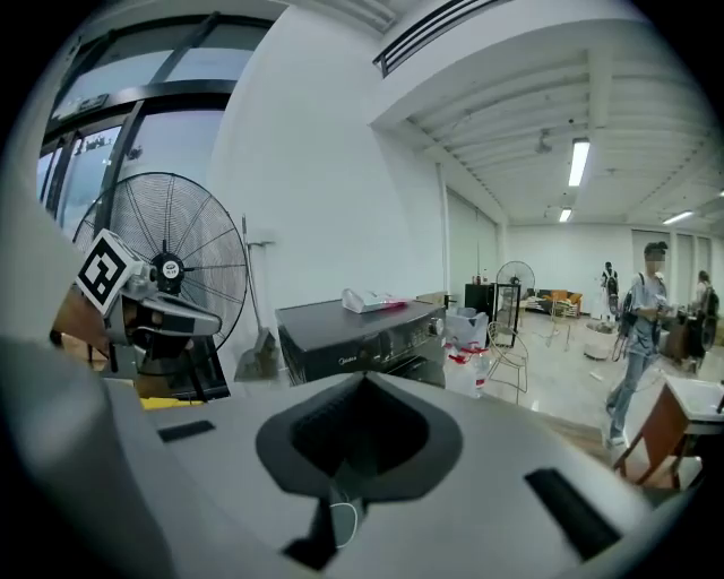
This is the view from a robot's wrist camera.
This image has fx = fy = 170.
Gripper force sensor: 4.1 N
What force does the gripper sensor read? The gripper force sensor reads 4.1 N.
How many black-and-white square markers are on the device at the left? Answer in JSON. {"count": 1}
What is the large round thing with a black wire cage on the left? It is a large fan.
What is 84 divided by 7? 84 divided by 7 is 12.
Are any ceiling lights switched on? Yes, there are lit lights on the ceiling.
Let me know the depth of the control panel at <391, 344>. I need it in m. 0.48
